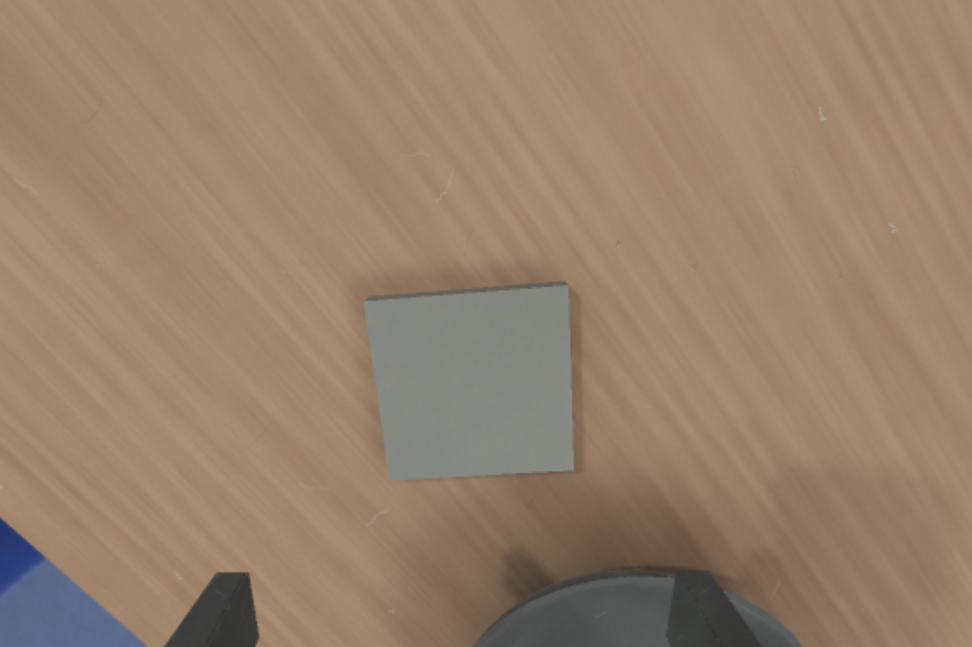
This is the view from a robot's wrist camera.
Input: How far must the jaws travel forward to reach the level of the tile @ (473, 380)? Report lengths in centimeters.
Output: 9.3 centimeters
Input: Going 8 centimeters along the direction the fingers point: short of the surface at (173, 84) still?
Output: Yes
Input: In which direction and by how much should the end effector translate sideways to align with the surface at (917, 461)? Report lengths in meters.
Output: Right by 0.184 meters
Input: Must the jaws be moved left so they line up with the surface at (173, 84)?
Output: Yes
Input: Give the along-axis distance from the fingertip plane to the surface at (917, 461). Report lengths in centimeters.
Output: 9.4 centimeters
